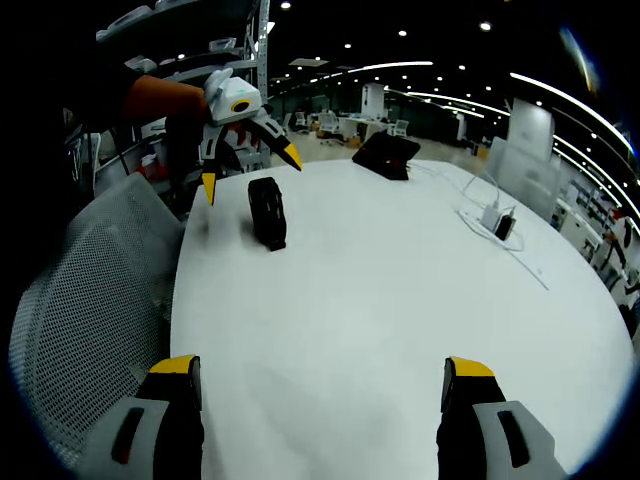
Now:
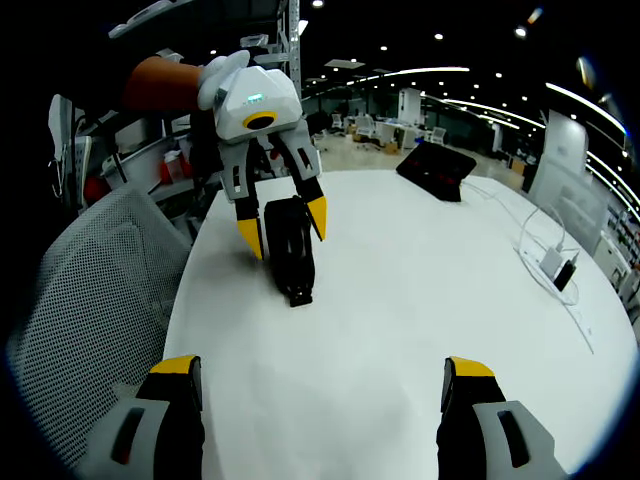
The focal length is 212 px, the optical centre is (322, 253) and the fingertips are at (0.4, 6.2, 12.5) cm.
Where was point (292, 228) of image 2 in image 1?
[270, 194]
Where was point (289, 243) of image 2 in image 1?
[268, 204]
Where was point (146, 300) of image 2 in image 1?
[146, 293]
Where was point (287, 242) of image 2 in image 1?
[266, 204]
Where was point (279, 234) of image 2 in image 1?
[260, 201]
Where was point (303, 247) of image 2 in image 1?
[277, 210]
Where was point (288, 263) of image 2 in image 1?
[269, 223]
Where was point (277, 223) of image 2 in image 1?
[259, 193]
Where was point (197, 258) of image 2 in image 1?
[188, 253]
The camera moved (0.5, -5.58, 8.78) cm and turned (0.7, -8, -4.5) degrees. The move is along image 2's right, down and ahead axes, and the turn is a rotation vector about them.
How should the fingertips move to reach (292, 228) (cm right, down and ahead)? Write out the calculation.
Same point in image 1: (270, 194)
Lens distortion: too large to triangulate
Estimated depth: about 20.2 cm
Right of the camera = (x - centre x) * depth / focal length = (292 - 322) * 20.2 / 212 = -2.9 cm
Down from the camera = (y - centre y) * depth / focal length = (228 - 253) * 20.2 / 212 = -2.4 cm
Offset = (right, down, depth) - fingertips = (-2.9, -2.4, 20.2) - (0.4, 6.2, 12.5) = (-3.3, -8.6, 7.7) cm
Between the fingers? no
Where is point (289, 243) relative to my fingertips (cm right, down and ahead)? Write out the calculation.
Same point in image 1: (268, 204)
Lens distortion: small
Without the rotation = (268, 204) rotated by (-0.7, 8, 4.5) degrees = (302, 205)
Shift in y = 205 - 243 = -38 px
Pixels from centre = 205 - 253 = -48 px
Depth = (focal length * move down - pixels from centre * move ahead) / shift = (212 * (-5.58) - (-48) * 8.78) / (-38) = (-1182.96 - (-421.44)) / (-38) = -761.52 / (-38) = 20.0 cm
Right of the camera = (x - centre x) * depth / focal length = (289 - 322) * 20.0 / 212 = -3.1 cm
Down from the camera = (y - centre y) * depth / focal length = (243 - 253) * 20.0 / 212 = -0.9 cm
Offset = (right, down, depth) - fingertips = (-3.1, -0.9, 20.0) - (0.4, 6.2, 12.5) = (-3.5, -7.1, 7.5) cm
Between the fingers? no
